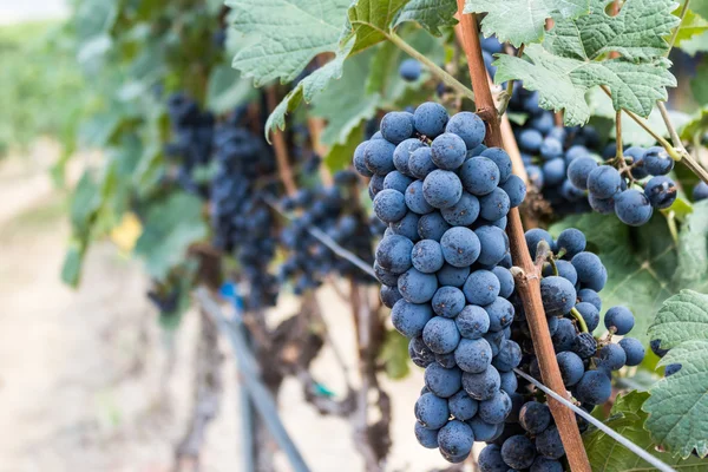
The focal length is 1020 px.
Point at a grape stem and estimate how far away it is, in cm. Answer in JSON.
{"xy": [431, 65], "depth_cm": 48.1}
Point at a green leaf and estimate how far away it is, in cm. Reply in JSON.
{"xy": [582, 78], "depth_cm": 46.0}
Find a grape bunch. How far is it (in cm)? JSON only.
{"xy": [446, 266], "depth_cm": 43.7}
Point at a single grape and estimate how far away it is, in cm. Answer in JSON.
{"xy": [479, 176], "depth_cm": 42.5}
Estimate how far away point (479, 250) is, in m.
0.427
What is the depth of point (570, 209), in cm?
59.9
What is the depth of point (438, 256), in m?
0.429
